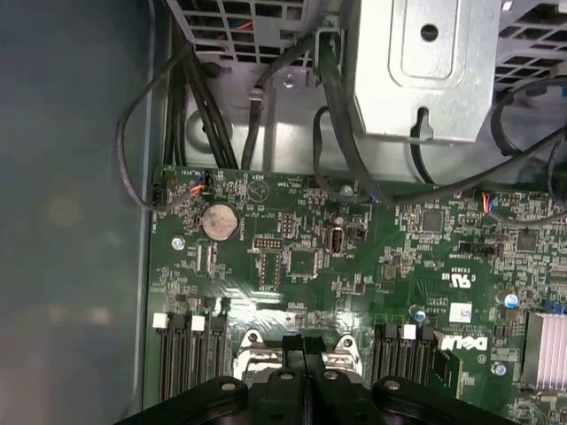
the spot at <189, 181> to the green motherboard at <301, 266> dist ... 8.2 cm
estimated 3D distance, the spot at <290, 268> to the spot at <297, 311> ... 2.6 cm
lens-to-green motherboard at <301, 266> distance ... 20.6 cm
the spot at <297, 311> distance from lens ... 20.8 cm
the spot at <107, 83> distance to camera ... 14.6 cm
the spot at <189, 181> camera distance ... 20.2 cm
